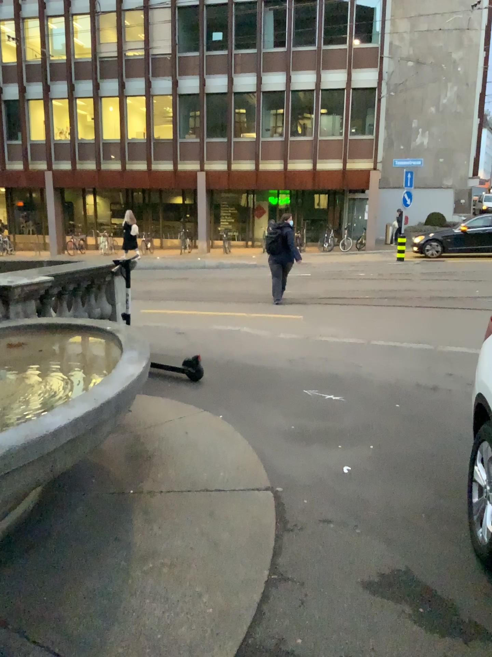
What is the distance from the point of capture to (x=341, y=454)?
360 cm

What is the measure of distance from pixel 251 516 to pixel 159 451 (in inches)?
37.8

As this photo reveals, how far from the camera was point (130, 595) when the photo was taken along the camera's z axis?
88.9 inches

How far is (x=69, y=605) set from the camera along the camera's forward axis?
2195 millimetres

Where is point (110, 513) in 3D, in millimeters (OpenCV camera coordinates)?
(-703, 1000, 2850)

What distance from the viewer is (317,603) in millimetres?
2246

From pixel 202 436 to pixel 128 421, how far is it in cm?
62

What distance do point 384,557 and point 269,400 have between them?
6.90 ft

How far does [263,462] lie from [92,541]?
4.05 ft

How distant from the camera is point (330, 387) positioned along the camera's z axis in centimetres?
487

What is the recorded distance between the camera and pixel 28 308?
3.99 metres

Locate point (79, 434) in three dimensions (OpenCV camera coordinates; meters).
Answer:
(-0.67, 0.45, 2.20)

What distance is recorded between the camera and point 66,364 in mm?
4109

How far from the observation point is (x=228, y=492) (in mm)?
3102

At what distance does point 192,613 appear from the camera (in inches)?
85.4

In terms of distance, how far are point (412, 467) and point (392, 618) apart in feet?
4.39

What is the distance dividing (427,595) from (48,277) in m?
3.61

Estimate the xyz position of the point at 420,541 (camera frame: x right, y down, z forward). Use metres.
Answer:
(0.86, 1.08, 2.67)
